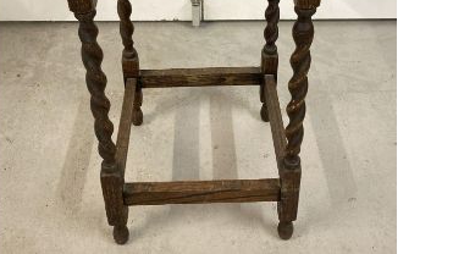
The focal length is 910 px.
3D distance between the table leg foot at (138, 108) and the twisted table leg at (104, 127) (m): 0.37
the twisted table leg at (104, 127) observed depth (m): 1.42
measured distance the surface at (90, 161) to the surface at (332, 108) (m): 0.50
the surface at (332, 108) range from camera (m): 1.84
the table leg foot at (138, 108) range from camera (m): 1.79
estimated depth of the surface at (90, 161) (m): 1.71
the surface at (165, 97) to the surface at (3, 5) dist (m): 0.52
